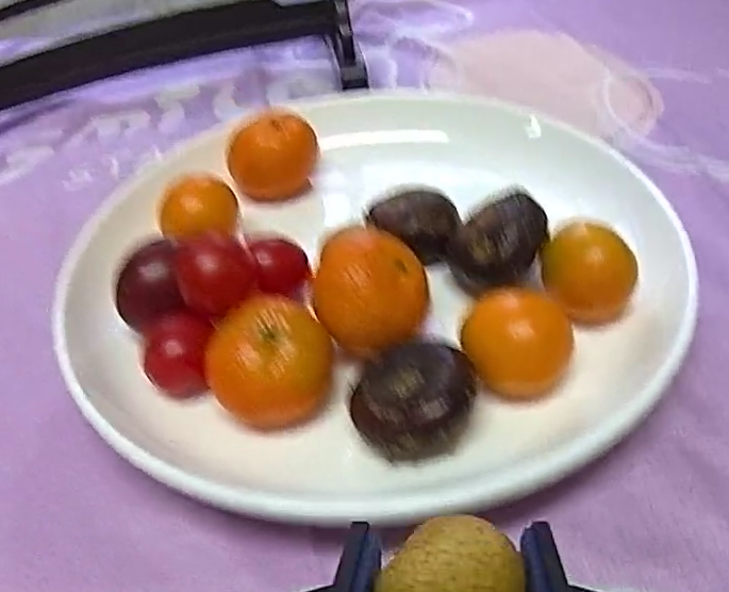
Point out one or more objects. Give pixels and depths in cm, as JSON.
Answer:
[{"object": "small yellow-brown fruit", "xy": [449, 587], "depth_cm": 9.7}, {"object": "white plate", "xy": [569, 138], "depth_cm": 30.9}]

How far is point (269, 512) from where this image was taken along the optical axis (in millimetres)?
168

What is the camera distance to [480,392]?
226 mm

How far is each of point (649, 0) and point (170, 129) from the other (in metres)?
0.44

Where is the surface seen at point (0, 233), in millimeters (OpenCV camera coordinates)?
(-213, -42, 341)

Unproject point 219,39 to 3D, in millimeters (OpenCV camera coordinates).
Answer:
(-107, -185, 440)

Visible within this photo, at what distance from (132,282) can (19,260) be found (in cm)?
12.9

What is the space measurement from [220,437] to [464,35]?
37.4cm

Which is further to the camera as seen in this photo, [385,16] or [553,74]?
[385,16]

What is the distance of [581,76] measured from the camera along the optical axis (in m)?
0.41

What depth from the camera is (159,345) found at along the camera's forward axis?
0.22m

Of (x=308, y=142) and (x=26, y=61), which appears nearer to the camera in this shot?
(x=308, y=142)

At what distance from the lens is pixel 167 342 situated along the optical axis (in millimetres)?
223

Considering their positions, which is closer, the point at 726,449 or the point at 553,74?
the point at 726,449

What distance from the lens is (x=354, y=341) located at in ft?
0.73

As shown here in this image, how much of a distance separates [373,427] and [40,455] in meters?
0.13

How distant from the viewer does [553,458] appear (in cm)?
16.9

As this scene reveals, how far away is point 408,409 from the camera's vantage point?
0.20 meters
